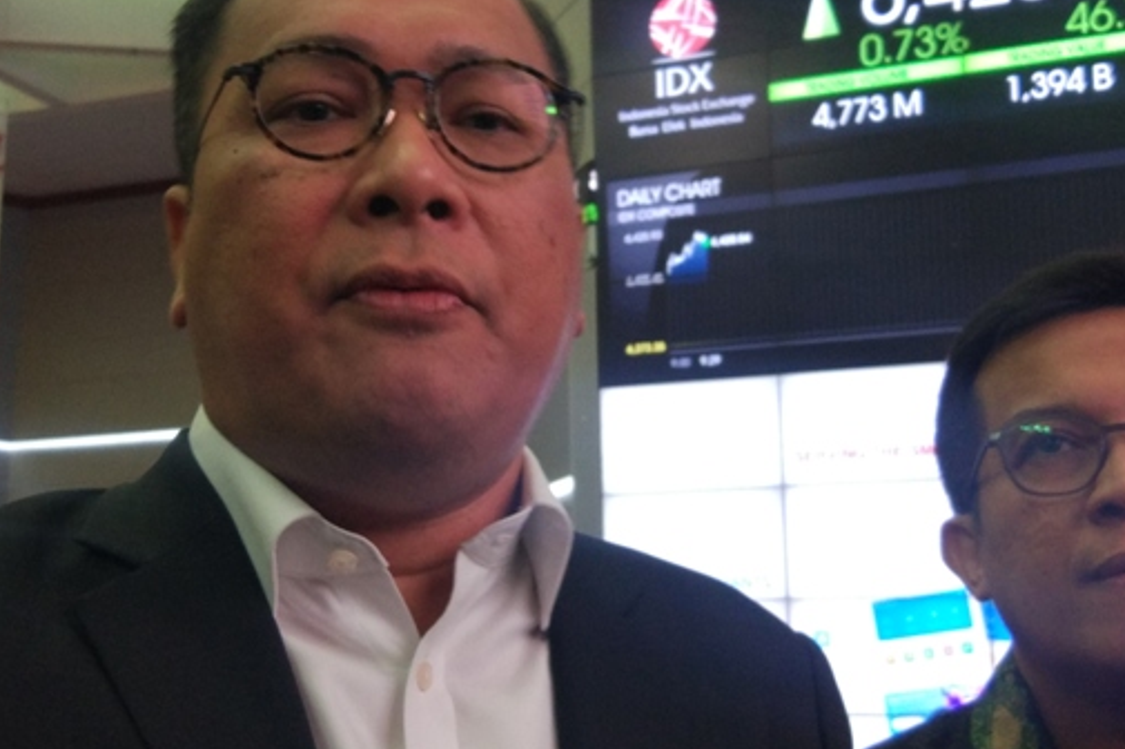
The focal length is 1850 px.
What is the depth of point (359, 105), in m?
0.734
